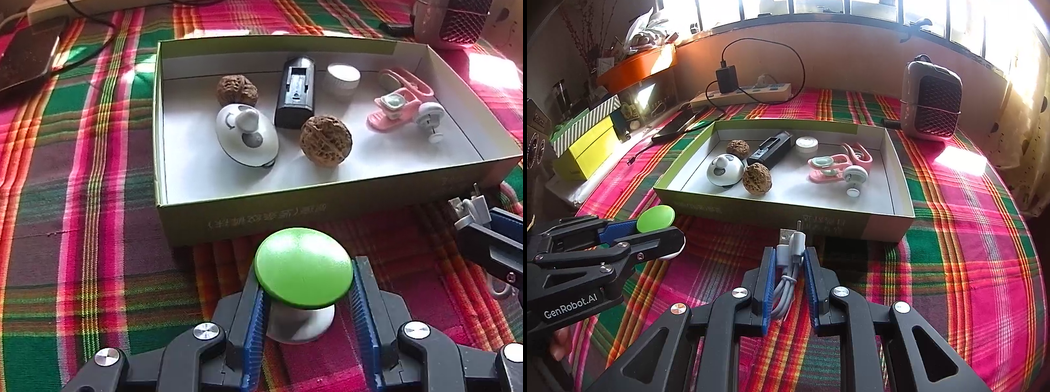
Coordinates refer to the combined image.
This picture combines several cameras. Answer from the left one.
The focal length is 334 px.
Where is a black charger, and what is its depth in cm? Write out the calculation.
Position in the image: (295, 93)
Opposite edges: (280, 92), (314, 94)
Apparent size = sqrt((314 - 280)**2 + (94 - 92)**2) = 34 px
Real size ~ 2.3 cm
Distance from the camera = focal length * real size / apparent size = 334 * 2.3 / 34 = 22.6 cm
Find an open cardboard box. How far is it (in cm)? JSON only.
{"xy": [255, 218], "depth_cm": 15.5}
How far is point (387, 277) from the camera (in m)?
0.169
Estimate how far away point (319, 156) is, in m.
0.193
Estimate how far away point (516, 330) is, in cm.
15.8
